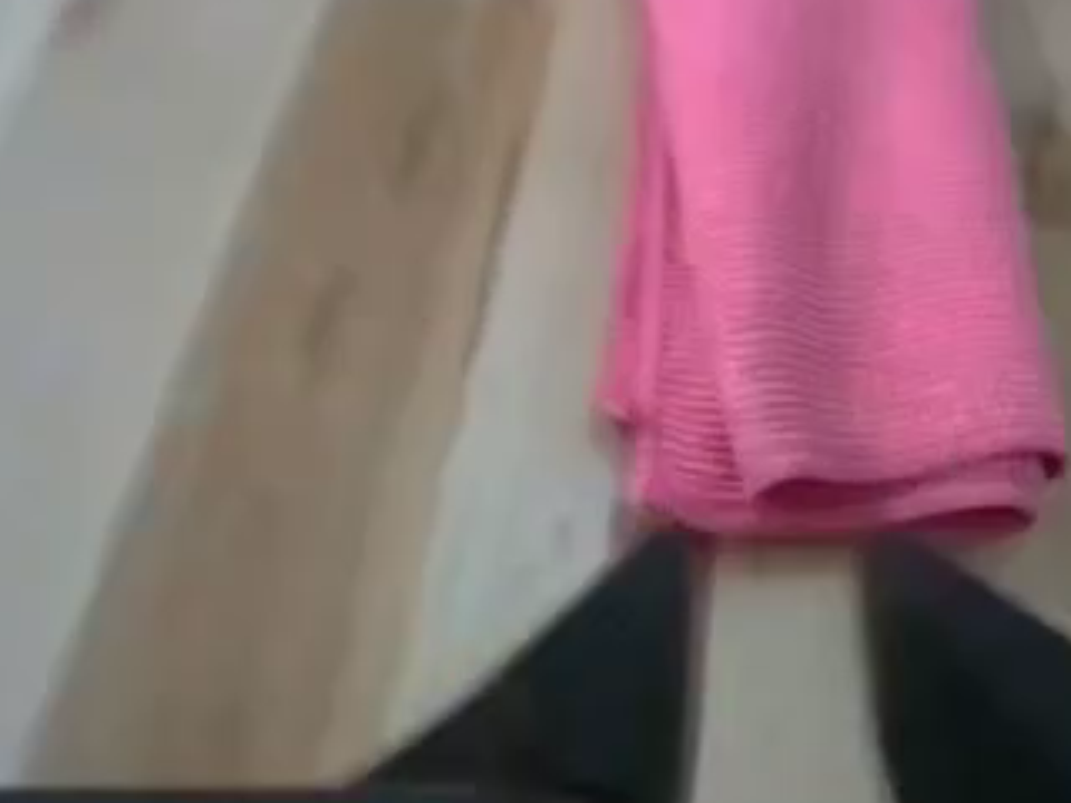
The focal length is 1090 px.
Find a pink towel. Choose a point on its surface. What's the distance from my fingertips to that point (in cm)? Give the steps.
Where the fingertips would meet: pixel (797, 585), depth ~ 11.0 cm
Pink towel: pixel (828, 389), depth ~ 17.0 cm
Forward = object depth - fingertip depth = 17.0 - 11.0 = 6.0 cm
Right of the fingertips ~ 1.0 cm
Down from the fingertips ~ -2.0 cm
Distance = sqrt(forward**2 + right**2 + down**2) = sqrt(6.0**2 + 1.0**2 + (-2.0)**2) = 6.4 cm
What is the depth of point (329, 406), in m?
0.171
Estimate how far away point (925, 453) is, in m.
0.169
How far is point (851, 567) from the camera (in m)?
0.177
